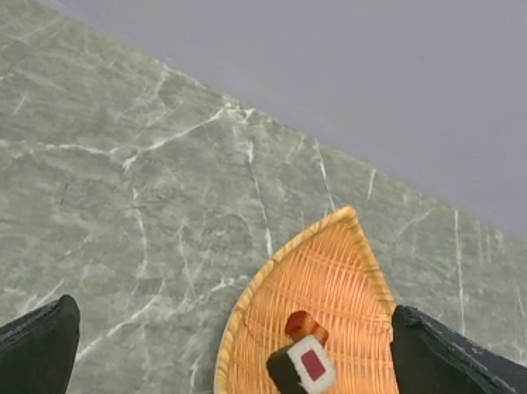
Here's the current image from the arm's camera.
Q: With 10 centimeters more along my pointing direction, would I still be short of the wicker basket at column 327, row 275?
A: Yes.
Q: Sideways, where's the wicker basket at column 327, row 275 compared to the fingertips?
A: Right 6.7 centimeters.
